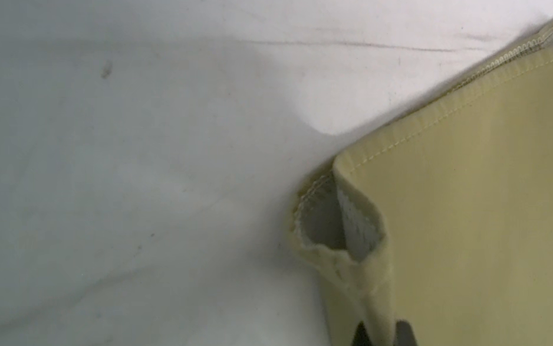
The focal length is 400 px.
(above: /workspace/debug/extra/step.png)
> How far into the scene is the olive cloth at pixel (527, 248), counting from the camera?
16.0 centimetres
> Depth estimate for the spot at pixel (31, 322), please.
9.8 centimetres
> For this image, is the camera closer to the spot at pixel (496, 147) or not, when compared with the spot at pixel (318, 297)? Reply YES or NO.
NO
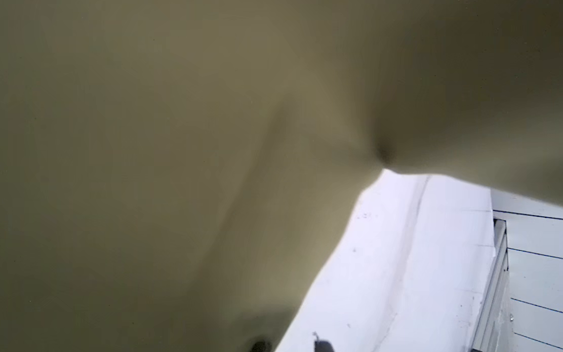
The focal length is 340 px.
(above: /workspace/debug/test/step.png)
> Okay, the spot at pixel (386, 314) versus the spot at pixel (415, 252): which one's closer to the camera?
the spot at pixel (386, 314)
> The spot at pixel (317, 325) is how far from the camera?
13.5 centimetres
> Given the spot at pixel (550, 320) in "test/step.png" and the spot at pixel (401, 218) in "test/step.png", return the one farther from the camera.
the spot at pixel (550, 320) in "test/step.png"
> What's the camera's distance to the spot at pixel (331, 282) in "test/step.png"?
14.0 centimetres
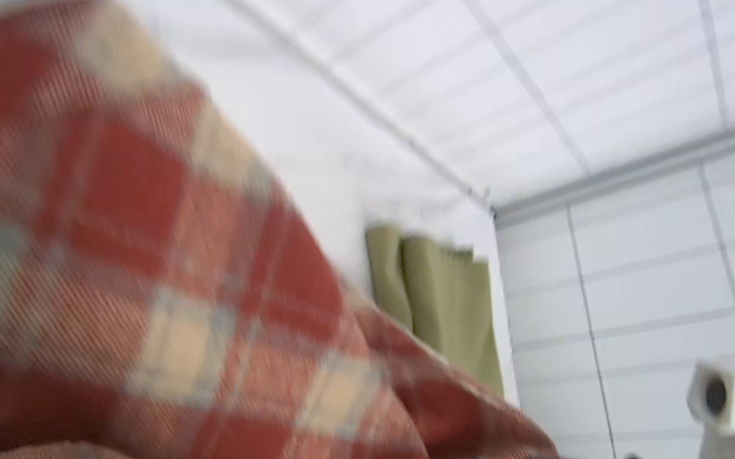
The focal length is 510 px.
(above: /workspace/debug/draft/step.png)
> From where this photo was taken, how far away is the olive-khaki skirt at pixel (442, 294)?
56.2 centimetres
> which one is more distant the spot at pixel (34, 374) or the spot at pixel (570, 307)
the spot at pixel (570, 307)
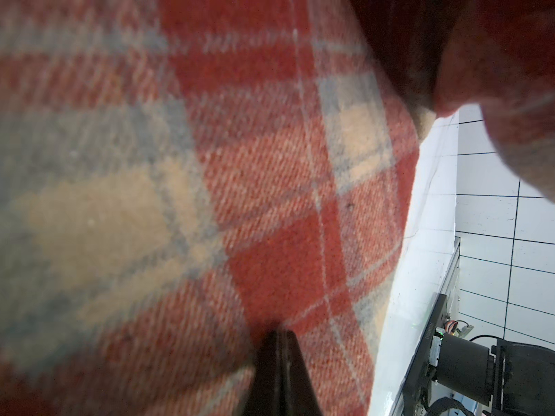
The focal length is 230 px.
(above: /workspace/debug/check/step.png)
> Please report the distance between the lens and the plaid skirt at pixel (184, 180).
5.8 centimetres
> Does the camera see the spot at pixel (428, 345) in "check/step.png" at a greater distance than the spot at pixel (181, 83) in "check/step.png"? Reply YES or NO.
YES
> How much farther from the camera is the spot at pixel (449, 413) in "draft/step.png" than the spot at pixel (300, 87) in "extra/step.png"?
19.2 centimetres
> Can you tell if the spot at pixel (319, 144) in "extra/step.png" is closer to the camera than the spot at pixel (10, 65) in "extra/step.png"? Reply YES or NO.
NO
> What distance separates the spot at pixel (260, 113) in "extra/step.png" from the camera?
11.1 centimetres
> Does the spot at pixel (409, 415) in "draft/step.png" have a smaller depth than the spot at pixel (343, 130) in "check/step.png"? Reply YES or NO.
NO
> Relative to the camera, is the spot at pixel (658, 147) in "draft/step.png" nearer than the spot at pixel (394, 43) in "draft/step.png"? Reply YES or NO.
NO
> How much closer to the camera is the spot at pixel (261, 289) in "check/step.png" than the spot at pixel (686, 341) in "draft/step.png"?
64.0 centimetres
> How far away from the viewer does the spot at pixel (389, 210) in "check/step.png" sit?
12.2 centimetres
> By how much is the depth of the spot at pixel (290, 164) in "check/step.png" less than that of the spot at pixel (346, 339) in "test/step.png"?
7.0 centimetres
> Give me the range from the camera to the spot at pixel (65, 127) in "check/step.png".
4.5 centimetres
